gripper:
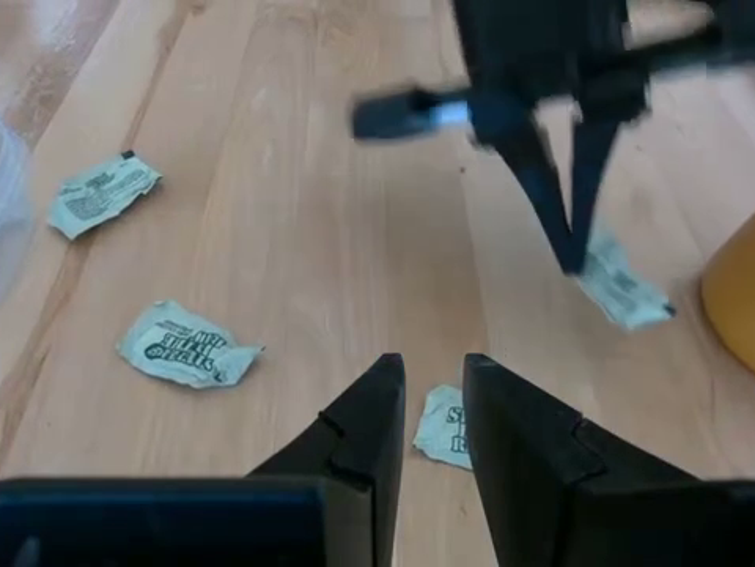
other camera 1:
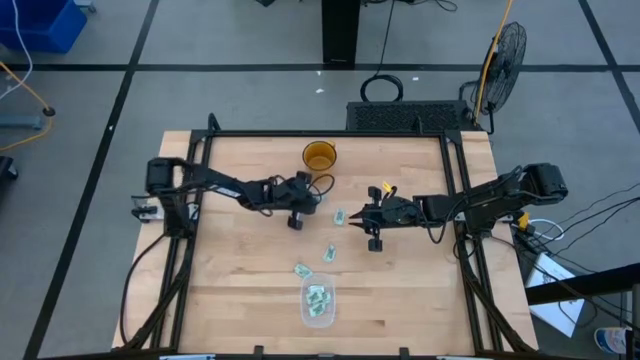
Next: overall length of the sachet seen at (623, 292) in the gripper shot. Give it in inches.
Approximately 1.6 inches.
